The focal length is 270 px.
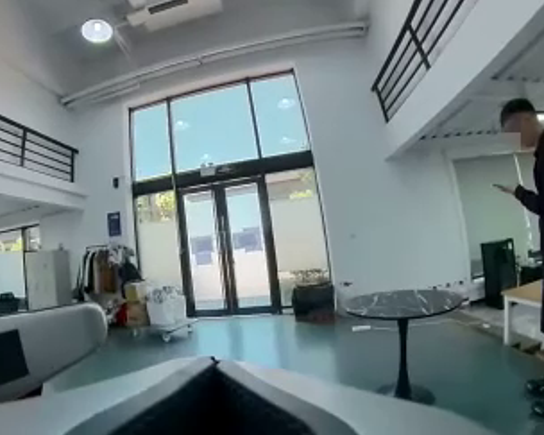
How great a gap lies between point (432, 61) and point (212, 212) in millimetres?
3916

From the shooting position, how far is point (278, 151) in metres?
4.725

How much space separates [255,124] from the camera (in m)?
4.808

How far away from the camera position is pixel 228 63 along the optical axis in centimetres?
465.5

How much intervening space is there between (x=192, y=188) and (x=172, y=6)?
2.978 metres

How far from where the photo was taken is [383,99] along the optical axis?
425.1 cm

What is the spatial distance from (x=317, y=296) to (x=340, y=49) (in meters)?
4.314

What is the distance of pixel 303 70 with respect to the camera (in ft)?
15.093

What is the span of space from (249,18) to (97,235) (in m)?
5.056

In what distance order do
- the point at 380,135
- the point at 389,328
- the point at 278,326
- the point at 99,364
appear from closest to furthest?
1. the point at 99,364
2. the point at 389,328
3. the point at 278,326
4. the point at 380,135

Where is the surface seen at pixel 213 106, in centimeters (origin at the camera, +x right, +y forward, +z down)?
(-106.3, 490.6, -215.2)

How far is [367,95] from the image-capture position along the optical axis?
446.9 centimetres

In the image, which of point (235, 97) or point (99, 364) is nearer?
point (99, 364)

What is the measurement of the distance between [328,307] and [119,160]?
15.036 ft

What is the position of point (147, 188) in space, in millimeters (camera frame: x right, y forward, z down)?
(-2348, 4755, -567)

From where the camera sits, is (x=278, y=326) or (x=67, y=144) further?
(x=67, y=144)

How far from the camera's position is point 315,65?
180.87 inches

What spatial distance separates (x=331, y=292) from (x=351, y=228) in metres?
1.047

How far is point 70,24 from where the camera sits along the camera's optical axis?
359.2cm

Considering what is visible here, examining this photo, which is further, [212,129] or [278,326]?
[212,129]

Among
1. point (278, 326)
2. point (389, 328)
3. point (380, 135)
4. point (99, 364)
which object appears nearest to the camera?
point (99, 364)

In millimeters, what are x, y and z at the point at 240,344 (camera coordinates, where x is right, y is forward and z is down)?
(-348, 3115, 1568)

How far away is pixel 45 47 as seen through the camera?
3604mm
